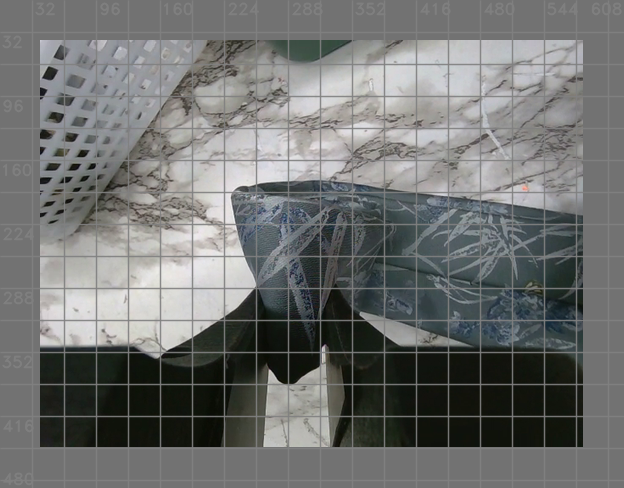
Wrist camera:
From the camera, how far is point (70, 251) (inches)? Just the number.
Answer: 10.5
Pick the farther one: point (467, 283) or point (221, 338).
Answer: point (467, 283)
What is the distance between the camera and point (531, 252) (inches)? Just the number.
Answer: 5.9
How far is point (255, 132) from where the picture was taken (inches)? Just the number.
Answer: 8.2
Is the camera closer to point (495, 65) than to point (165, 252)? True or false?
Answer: True
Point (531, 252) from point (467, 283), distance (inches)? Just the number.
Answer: 1.2
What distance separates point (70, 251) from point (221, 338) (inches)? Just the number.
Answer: 10.0
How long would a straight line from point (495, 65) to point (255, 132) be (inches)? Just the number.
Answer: 5.3
